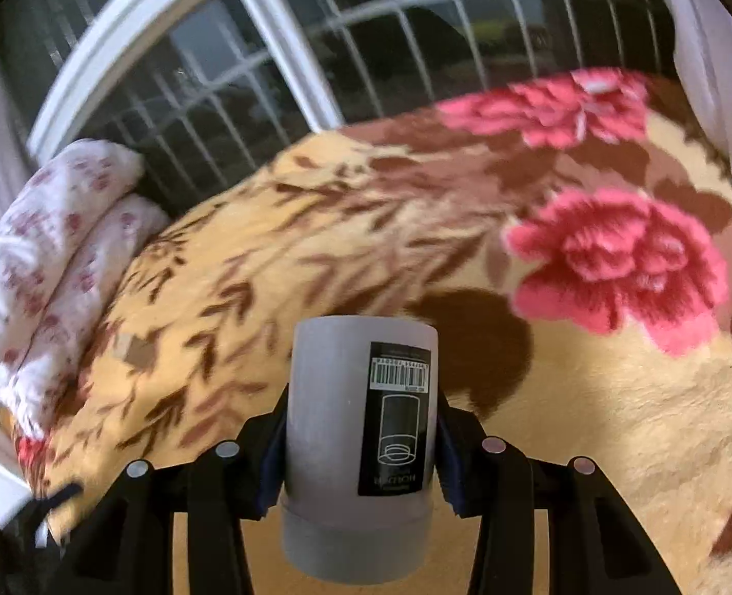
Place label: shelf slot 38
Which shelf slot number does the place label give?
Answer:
Slot 38
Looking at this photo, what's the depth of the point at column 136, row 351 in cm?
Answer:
Close to 27.5 cm.
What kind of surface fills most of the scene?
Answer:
A patterned blanket
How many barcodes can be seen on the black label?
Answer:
One
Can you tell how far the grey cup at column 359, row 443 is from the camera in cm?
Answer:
Roughly 7.6 cm.
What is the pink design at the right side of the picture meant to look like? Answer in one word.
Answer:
Flower
